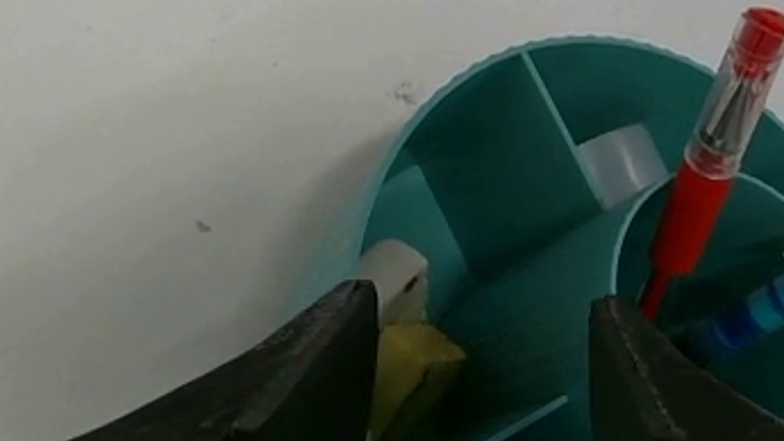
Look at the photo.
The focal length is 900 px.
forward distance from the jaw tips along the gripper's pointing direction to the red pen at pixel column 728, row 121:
1.3in
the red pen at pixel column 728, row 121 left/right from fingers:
1.8in to the right
